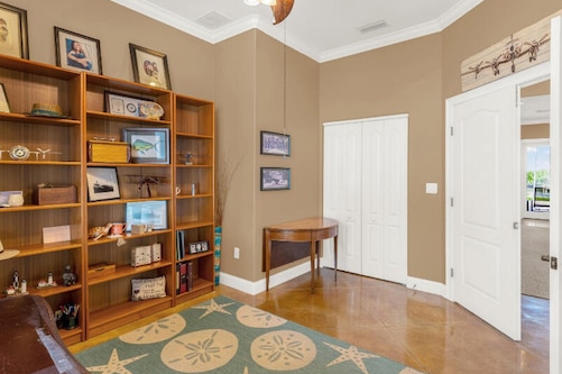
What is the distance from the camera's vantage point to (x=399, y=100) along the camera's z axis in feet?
12.1

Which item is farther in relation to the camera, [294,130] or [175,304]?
[294,130]

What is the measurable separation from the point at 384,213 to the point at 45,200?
3.44 m

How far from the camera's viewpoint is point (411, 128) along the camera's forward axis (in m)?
3.60

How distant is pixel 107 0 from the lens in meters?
2.85

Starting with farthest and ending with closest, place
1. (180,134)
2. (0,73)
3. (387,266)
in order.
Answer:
(387,266) → (180,134) → (0,73)

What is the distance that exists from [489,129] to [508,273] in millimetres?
1257

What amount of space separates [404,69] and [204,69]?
2.40 m

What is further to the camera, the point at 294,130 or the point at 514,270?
the point at 294,130

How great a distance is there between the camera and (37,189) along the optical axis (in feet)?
7.81

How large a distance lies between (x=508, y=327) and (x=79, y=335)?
11.4 ft

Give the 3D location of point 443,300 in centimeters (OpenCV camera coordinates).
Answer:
(173, 120, 330)

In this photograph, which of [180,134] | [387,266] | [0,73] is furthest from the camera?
[387,266]

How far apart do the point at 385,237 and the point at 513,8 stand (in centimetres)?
261

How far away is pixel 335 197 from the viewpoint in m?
4.32

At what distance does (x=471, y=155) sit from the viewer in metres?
2.97

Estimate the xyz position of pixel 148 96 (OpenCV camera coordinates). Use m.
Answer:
(-1.34, -0.93, 3.11)

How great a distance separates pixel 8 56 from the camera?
2.09 m

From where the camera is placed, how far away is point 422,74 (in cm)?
350

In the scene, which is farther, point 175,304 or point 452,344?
point 175,304

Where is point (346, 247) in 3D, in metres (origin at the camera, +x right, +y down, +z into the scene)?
(0.89, 0.82, 4.24)

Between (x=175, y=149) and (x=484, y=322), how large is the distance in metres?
3.34

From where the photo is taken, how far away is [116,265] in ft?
9.68
